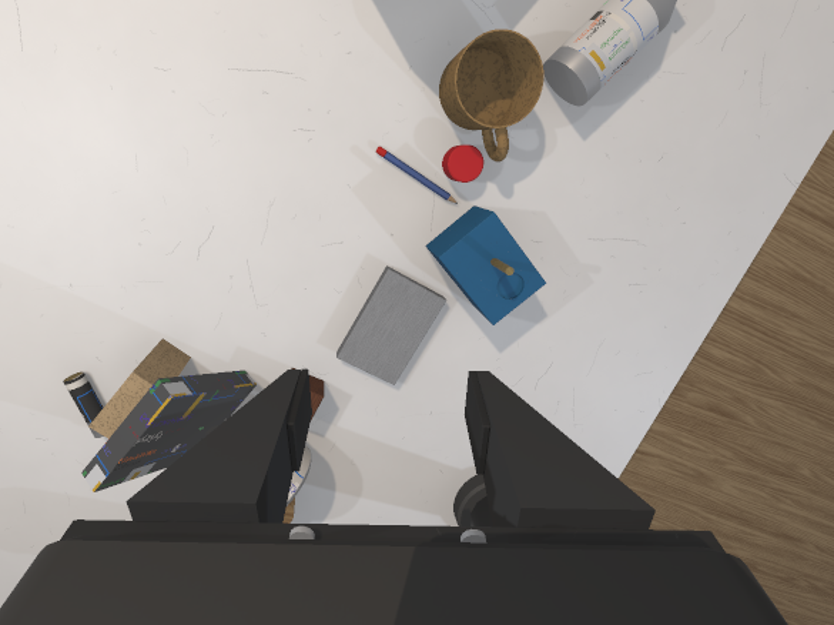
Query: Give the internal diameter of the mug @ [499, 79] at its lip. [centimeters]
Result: 7.0
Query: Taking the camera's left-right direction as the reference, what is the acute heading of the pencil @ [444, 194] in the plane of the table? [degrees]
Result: 34
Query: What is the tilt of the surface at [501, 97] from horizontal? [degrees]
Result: 0
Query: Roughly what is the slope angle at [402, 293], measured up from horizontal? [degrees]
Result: 0
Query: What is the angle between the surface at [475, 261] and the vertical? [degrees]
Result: 90
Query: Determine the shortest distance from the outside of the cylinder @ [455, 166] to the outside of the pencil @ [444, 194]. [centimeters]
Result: 1.2
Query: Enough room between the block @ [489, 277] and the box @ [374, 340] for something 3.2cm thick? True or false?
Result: False.
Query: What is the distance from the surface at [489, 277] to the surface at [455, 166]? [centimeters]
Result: 10.5
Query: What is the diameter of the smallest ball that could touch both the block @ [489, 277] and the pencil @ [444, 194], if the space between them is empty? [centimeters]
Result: 1.3
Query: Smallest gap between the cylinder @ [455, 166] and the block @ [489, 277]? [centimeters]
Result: 2.7
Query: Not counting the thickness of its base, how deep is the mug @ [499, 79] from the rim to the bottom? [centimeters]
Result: 5.5
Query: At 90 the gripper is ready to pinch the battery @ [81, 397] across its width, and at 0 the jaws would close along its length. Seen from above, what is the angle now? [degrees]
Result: 73
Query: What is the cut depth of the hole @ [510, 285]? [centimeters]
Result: 0.3
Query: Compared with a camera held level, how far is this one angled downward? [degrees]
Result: 68
